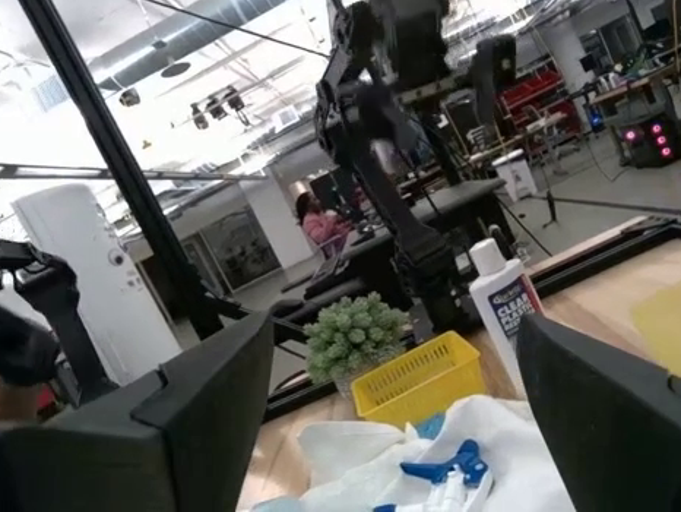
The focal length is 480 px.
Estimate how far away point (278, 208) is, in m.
4.826
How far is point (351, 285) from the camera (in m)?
1.142
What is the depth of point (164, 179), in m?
4.692
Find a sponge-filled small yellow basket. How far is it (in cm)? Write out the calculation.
Location: (389, 407)
Endpoints: (357, 411), (478, 357)
Size in pixels = √((478 − 357)² + (411 − 357)²) = 133 px
Physical size ≈ 15.3 cm
Distance = focal length × physical size ÷ size in pixels = 480 × 15.3 ÷ 133 = 55.2 cm
